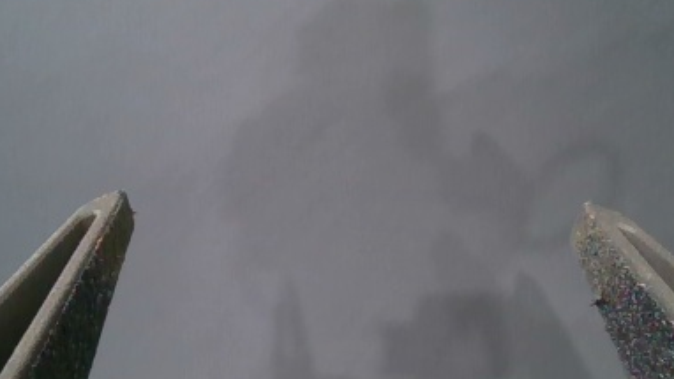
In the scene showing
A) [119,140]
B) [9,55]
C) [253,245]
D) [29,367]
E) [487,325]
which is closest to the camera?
[29,367]

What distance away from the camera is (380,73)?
269mm

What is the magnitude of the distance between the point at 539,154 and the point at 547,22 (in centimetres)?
5.8

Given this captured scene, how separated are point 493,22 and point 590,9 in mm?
40

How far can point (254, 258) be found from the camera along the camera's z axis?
0.869 ft

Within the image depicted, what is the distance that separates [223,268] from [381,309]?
0.252ft

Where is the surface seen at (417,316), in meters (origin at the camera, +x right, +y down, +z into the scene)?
(0.035, 0.056, 0.248)

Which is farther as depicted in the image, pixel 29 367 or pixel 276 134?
pixel 276 134

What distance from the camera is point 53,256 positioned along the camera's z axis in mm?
97

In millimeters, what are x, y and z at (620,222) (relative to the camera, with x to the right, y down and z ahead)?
(58, 7, 119)

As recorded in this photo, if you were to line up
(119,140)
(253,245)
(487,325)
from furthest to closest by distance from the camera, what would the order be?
(119,140) > (253,245) > (487,325)

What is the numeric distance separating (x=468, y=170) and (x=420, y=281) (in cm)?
5.3

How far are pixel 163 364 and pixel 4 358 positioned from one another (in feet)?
0.634

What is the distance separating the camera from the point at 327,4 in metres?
0.280

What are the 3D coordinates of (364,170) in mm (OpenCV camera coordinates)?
(12, -8, 263)

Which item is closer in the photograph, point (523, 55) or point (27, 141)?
point (523, 55)

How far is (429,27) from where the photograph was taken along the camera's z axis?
0.269m

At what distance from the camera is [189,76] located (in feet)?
0.941

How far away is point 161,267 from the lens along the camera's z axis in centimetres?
27.2

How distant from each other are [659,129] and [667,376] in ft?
0.585

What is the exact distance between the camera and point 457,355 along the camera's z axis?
24.3 centimetres

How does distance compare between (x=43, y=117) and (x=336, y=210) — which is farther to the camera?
(x=43, y=117)

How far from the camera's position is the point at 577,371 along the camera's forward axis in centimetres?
23.3
